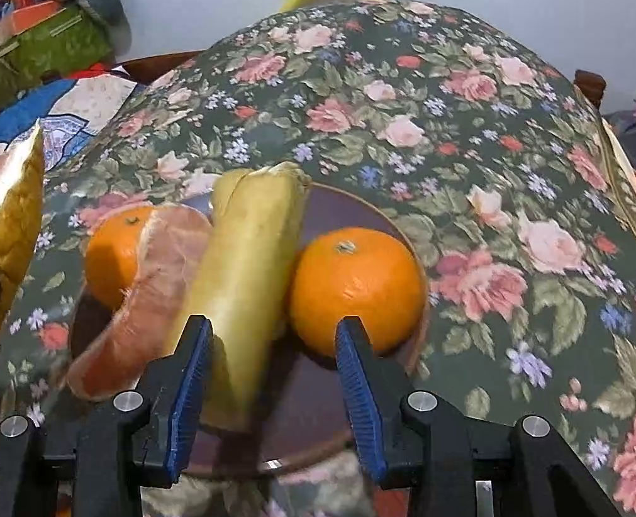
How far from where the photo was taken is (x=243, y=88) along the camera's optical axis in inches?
16.50

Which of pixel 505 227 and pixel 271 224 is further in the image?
pixel 505 227

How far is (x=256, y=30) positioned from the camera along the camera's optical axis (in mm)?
483

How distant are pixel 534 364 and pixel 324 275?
0.402ft

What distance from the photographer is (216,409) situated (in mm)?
134

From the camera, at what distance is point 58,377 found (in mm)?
177

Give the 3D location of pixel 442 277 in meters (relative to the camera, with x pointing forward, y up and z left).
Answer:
(0.215, -0.011, -0.071)

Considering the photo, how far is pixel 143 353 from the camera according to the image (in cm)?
16.0

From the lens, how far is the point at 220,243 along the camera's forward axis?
0.147 meters

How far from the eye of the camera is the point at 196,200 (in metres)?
0.257

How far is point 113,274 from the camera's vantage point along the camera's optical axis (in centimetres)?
17.1

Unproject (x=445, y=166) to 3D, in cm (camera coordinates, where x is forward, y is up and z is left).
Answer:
(29.3, 7.1, -10.3)

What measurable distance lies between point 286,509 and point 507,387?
0.116 meters

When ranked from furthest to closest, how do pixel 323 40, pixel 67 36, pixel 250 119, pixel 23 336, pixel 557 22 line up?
pixel 67 36 → pixel 557 22 → pixel 323 40 → pixel 250 119 → pixel 23 336

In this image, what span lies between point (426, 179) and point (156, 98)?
1.303 feet

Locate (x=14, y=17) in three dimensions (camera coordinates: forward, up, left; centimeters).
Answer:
(86.7, 85.8, 106.0)

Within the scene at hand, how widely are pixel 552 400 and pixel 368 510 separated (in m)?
0.107

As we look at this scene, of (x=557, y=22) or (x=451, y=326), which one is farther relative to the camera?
(x=557, y=22)

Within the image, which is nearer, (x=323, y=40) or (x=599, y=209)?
(x=599, y=209)

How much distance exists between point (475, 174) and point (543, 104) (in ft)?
0.615

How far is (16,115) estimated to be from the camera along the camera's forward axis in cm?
69.7

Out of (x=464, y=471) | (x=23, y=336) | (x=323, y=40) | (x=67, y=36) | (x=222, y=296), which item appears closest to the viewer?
(x=464, y=471)

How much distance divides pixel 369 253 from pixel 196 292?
7.2 cm
